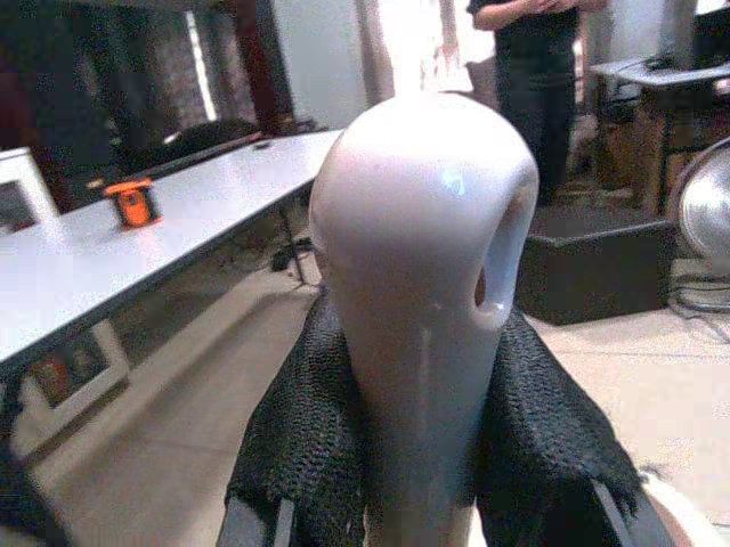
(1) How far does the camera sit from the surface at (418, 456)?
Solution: Roughly 2.5 inches from the viewpoint.
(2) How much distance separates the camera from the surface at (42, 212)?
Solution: Approximately 50.6 inches.
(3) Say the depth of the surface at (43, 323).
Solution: Close to 20.1 inches.
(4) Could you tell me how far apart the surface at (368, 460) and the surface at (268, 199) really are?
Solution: The distance is about 32.3 inches.
